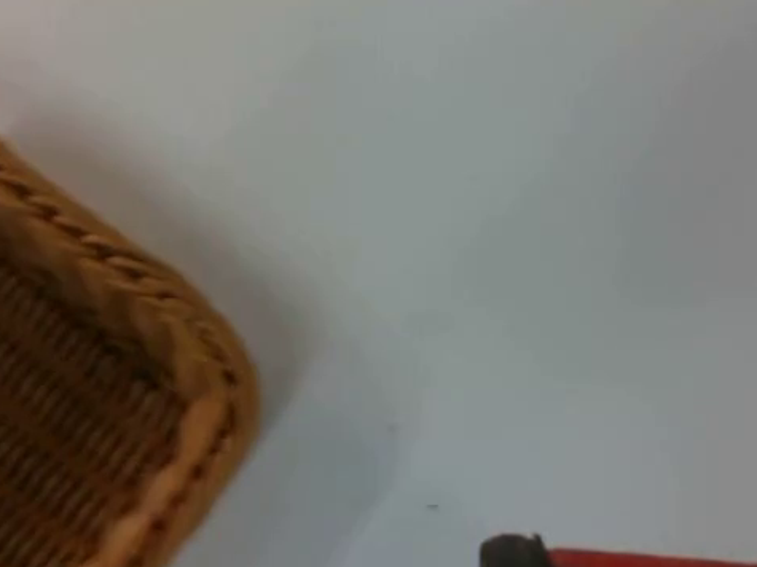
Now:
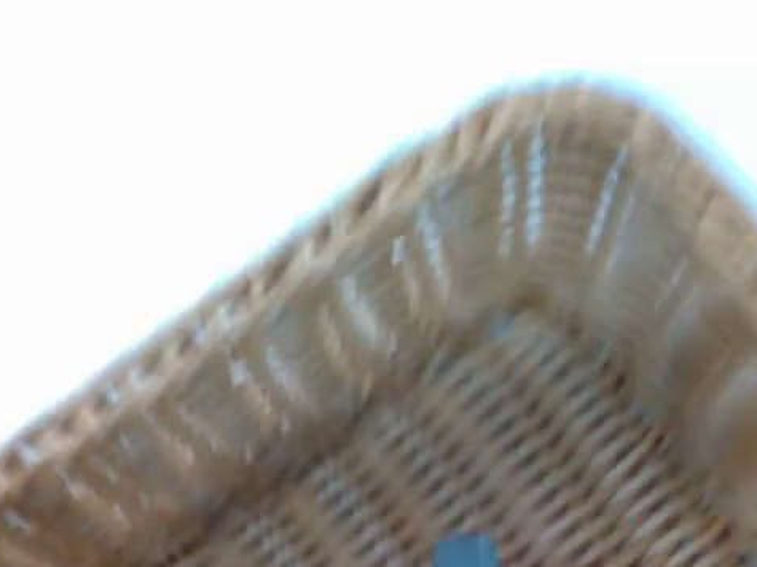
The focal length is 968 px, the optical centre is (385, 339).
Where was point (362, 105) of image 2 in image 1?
out of view
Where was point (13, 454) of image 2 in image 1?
out of view
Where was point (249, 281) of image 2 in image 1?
out of view
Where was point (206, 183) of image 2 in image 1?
out of view
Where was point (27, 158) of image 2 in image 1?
out of view
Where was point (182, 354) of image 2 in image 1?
out of view
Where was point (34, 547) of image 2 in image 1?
out of view
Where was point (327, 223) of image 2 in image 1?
out of view
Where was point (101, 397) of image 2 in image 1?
out of view
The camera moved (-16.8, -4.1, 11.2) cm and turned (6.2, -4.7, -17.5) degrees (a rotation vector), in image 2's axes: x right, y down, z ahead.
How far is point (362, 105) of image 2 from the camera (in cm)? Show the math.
In image 1: out of view, so can't triangulate
Estimated depth ≈ 31.2 cm
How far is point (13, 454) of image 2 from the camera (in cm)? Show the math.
In image 1: out of view, so can't triangulate
Estimated depth ≈ 23.2 cm
